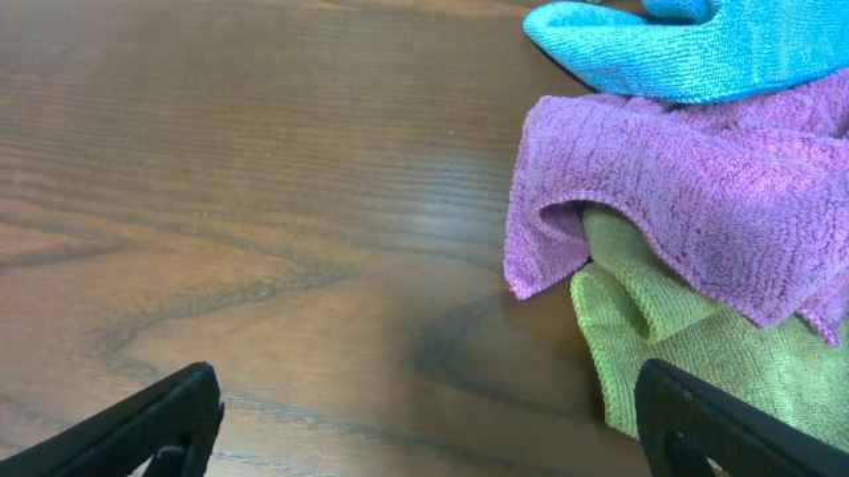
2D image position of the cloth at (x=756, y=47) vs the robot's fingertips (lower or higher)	higher
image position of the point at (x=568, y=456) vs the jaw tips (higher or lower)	lower
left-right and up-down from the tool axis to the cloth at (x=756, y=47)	14 centimetres to the right; 7 centimetres up
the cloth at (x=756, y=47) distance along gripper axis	12 centimetres
